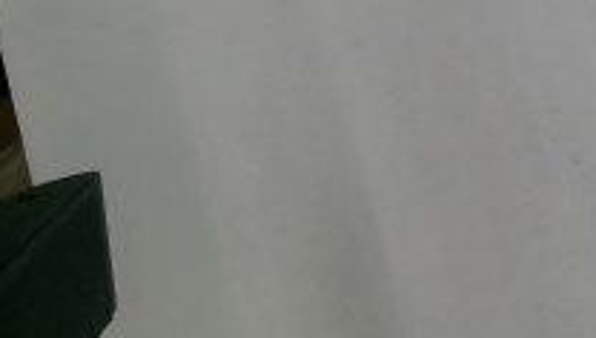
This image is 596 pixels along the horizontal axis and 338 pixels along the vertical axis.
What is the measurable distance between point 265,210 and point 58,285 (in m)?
0.16

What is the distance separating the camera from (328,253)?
0.23m

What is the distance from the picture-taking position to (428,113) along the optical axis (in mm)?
243

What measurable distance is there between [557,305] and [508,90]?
8.4 cm

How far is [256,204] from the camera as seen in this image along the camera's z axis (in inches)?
9.45

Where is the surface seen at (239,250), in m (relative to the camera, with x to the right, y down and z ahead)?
(-0.022, 0.031, 0.237)

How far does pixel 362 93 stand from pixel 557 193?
3.33 inches

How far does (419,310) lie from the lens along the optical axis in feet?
0.74

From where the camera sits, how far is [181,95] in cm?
25.2

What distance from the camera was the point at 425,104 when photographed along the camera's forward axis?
243 millimetres

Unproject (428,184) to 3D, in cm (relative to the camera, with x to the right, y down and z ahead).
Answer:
(5.0, 0.6, 23.6)

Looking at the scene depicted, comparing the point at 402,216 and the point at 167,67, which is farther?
the point at 167,67

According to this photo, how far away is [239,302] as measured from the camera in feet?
0.76

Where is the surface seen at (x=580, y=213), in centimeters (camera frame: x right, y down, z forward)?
(10.7, 1.7, 22.9)

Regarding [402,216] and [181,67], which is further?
[181,67]

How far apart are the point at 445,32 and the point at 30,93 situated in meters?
0.17

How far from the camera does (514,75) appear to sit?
0.797 feet

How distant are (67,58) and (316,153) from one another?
109 mm

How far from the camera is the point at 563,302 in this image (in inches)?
8.78

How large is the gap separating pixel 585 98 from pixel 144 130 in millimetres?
175
